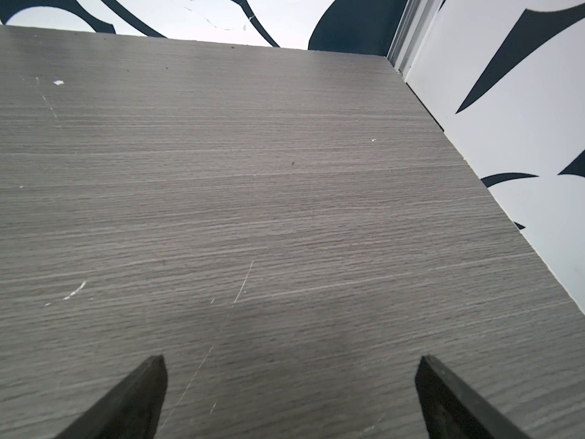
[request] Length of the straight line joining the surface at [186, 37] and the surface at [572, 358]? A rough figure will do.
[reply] ~50 cm
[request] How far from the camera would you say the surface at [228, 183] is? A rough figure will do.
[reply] ~21 cm
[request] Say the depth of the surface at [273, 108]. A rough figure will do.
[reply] ~29 cm
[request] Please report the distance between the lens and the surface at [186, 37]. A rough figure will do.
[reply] ~36 cm
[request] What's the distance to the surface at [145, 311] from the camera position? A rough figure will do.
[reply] ~15 cm
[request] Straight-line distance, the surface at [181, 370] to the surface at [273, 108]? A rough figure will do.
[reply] ~24 cm
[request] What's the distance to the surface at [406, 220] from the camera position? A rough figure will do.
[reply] ~22 cm
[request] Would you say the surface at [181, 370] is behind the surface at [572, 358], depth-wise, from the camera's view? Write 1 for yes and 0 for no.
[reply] 0
